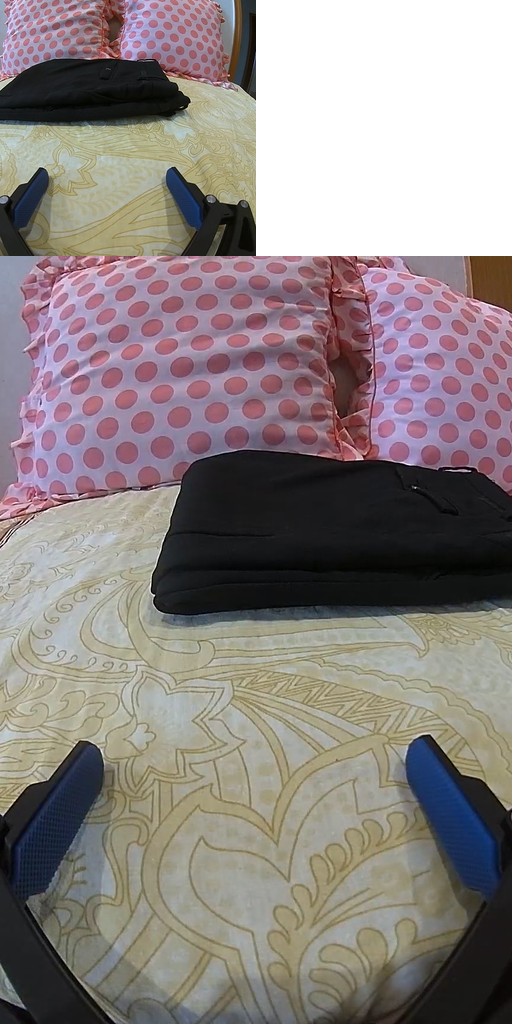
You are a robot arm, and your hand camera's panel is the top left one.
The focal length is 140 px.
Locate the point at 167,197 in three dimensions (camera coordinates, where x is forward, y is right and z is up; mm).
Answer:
(100, 33, -54)

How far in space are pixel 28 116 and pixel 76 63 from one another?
0.630ft

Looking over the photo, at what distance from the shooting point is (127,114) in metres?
0.169

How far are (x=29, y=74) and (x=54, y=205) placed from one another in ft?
0.919

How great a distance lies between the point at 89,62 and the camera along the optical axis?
0.301m

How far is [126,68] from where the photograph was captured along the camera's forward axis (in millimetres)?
272

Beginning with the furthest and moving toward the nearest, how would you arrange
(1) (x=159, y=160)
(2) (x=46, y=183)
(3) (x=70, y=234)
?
1. (1) (x=159, y=160)
2. (2) (x=46, y=183)
3. (3) (x=70, y=234)

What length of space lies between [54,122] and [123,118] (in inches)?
3.59

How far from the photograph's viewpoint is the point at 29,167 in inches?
4.10

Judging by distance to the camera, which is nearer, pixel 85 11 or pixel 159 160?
pixel 159 160

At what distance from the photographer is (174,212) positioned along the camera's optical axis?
0.291ft

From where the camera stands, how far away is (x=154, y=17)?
32.4cm

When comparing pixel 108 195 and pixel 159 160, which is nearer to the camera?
pixel 108 195

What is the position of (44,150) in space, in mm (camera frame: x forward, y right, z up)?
(123, -84, -23)

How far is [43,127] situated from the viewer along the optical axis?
15.3 cm

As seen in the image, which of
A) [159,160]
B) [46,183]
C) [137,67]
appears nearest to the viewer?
[46,183]

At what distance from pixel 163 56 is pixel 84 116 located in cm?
33.3

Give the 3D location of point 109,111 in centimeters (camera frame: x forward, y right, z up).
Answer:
(16.4, -2.1, 1.9)

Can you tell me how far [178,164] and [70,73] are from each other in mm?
251

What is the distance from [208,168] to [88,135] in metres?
0.132

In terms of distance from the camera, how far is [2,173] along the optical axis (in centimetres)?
9.0

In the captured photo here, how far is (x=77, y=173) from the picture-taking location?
109 mm

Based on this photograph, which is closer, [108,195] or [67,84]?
[108,195]
